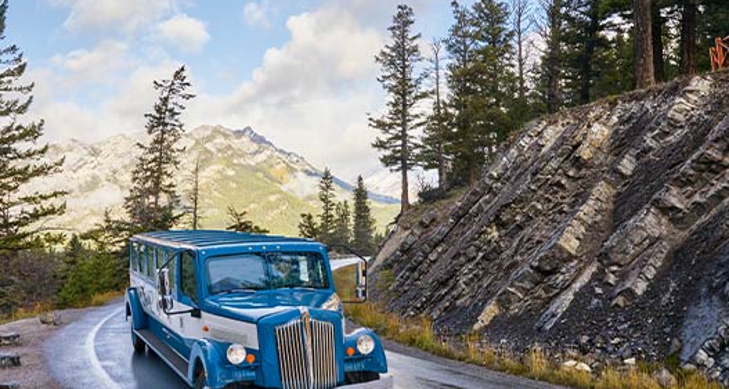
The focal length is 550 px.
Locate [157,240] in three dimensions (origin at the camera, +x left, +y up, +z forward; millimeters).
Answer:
(4782, -1053, 12439)

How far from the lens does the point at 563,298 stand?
45.2ft

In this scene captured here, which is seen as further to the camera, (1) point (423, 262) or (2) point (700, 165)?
(1) point (423, 262)

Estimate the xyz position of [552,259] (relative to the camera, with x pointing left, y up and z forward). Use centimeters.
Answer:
(-495, -171, 1522)

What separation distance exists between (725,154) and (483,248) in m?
7.71

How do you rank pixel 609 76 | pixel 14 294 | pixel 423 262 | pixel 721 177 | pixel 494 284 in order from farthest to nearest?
pixel 14 294
pixel 609 76
pixel 423 262
pixel 494 284
pixel 721 177

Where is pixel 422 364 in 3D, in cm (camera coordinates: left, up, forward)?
(-130, -390, 1300)

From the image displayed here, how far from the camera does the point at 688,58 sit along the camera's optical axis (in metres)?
25.9

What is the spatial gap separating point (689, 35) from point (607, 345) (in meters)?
20.0

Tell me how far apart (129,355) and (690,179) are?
554 inches

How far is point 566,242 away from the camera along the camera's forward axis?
1523cm

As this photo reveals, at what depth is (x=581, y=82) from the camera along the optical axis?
3584 centimetres

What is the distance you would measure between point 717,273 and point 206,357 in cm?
953

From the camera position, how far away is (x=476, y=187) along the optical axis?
2478 cm

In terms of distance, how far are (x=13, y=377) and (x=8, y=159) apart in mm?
22553

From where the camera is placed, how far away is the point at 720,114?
14728mm

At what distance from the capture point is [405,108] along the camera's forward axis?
166 ft

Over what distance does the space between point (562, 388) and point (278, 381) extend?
606cm

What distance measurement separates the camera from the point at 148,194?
151ft

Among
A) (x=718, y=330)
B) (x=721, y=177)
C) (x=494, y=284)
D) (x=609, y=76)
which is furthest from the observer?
(x=609, y=76)

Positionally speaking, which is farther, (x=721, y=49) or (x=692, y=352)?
(x=721, y=49)

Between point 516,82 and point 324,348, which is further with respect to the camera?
point 516,82

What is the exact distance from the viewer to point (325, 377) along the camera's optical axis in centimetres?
755
